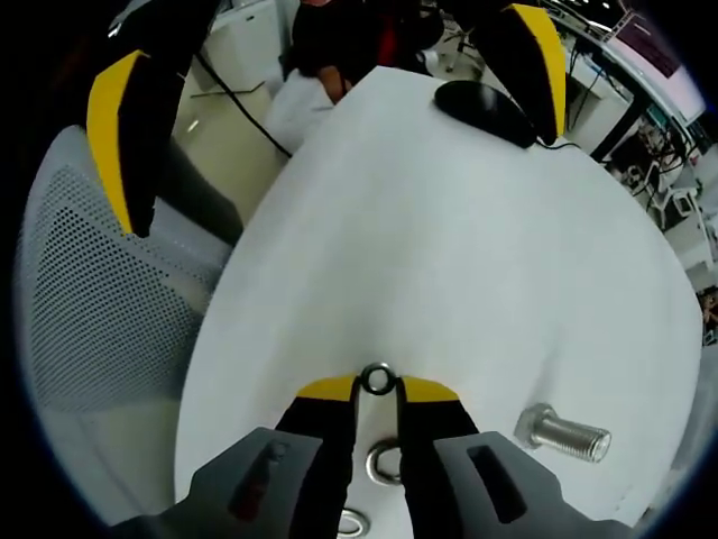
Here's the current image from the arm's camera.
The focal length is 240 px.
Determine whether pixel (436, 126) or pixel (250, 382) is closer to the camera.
pixel (250, 382)
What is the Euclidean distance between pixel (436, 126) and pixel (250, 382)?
9.7 inches
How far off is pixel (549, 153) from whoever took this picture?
7.0 inches
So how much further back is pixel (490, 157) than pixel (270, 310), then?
1.4 inches
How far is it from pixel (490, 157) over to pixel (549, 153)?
3.8 inches
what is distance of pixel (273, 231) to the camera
5.9 inches
